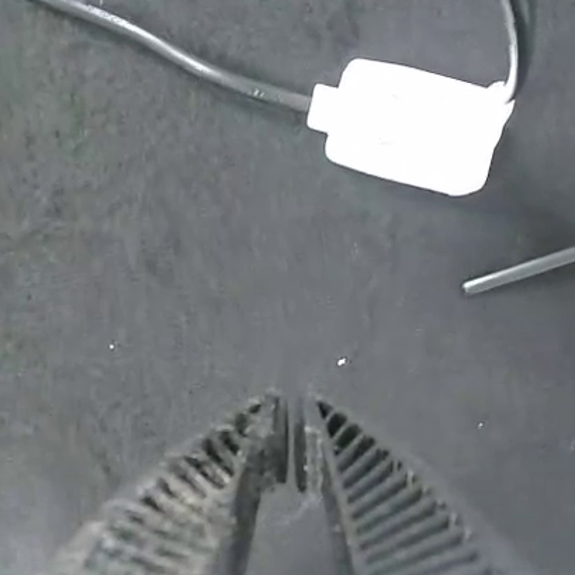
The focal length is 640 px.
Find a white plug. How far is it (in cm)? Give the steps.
Position in the image: (406, 125)
Edge pixels: (310, 109), (497, 142)
Apparent size = √((497 − 310)² + (142 − 109)²) = 190 px
Real size ≈ 5.9 cm
Depth = focal length × real size / apparent size = 640 × 5.9 / 190 = 19.9 cm
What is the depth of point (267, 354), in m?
0.208
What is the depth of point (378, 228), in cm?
20.7
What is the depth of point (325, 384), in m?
0.211
